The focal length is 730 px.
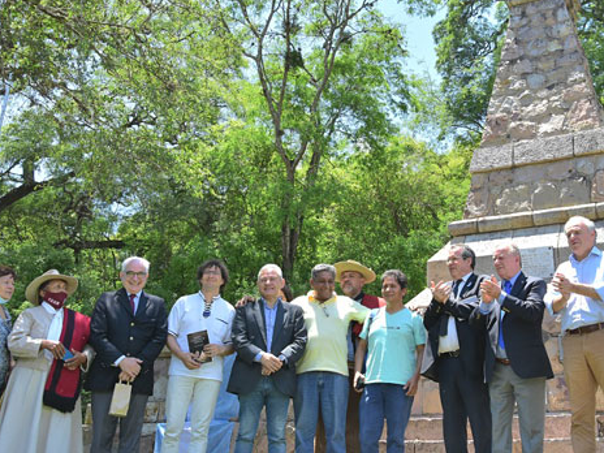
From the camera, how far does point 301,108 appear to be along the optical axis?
62.0 ft

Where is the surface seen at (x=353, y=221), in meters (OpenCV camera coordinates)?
(1.42, -0.13, 20.12)

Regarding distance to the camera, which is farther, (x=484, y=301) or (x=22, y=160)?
(x=22, y=160)

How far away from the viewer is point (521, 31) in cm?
803

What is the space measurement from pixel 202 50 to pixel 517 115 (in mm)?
6631

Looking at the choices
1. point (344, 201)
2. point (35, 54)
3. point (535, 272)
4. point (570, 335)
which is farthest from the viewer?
point (344, 201)

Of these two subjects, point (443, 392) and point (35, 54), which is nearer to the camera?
point (443, 392)

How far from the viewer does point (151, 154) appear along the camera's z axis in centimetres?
1157

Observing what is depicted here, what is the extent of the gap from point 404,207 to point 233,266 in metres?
5.57

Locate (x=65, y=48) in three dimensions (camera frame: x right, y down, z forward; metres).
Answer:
(-3.28, -2.48, 10.55)

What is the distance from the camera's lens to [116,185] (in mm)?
11687

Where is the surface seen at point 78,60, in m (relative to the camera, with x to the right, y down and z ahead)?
(-3.06, -2.29, 10.40)

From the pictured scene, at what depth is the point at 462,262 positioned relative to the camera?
5.19 metres

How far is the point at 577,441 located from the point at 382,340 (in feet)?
4.86

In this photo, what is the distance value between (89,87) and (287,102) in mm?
8570

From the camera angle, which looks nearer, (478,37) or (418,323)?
(418,323)

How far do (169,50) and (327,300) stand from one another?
6624 mm

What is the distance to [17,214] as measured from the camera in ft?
64.2

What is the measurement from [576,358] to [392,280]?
142 centimetres

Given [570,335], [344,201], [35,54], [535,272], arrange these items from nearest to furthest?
[570,335] → [535,272] → [35,54] → [344,201]

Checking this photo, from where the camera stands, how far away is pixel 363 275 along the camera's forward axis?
19.7ft

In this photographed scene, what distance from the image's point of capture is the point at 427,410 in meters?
6.17

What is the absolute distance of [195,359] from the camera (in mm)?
5149
